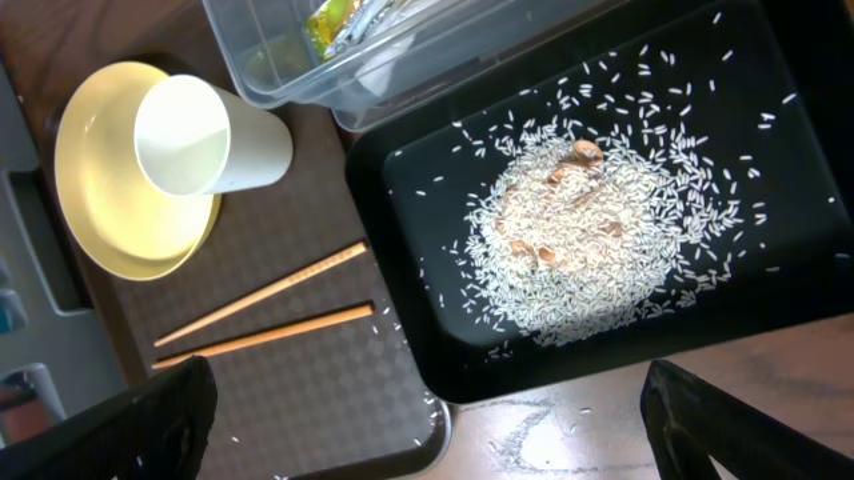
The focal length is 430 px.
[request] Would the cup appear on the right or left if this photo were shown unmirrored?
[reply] Left
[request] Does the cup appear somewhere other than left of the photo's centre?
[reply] No
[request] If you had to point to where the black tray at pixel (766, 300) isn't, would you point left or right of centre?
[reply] Left
